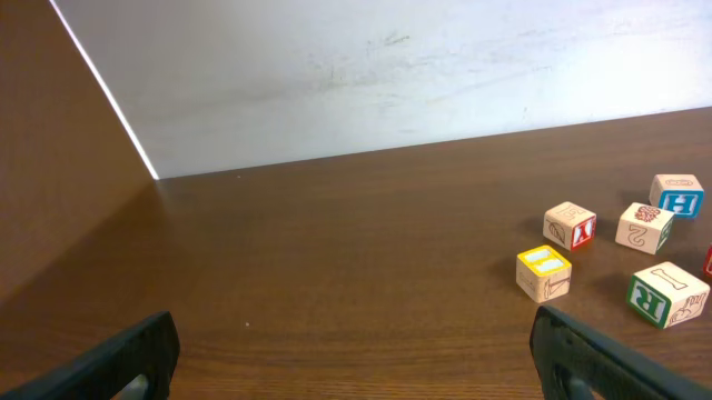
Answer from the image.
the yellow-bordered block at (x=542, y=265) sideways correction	right: 148 millimeters
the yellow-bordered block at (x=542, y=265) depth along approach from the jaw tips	165 millimeters
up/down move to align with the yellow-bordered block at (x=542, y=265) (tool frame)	down: 100 millimeters
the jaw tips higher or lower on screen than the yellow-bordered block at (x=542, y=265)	lower
